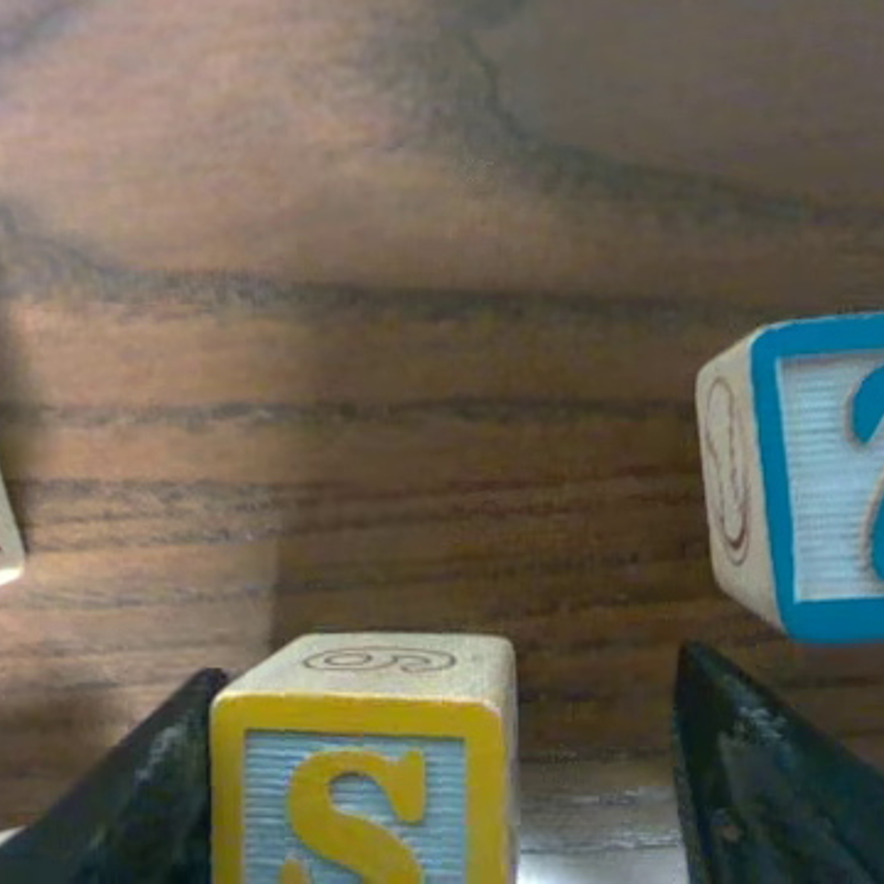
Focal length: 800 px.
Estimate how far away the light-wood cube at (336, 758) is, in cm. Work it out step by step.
True size ~ 3.0 cm
Edge pixels: (212, 758), (514, 758)
Size in the image = 514 - 212 = 302 px
Distance from the camera = focal length * true size / size in the image = 800 * 3.0 / 302 = 7.9 cm
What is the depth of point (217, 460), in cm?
11.4
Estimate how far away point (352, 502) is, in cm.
11.1
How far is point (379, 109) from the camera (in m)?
0.11
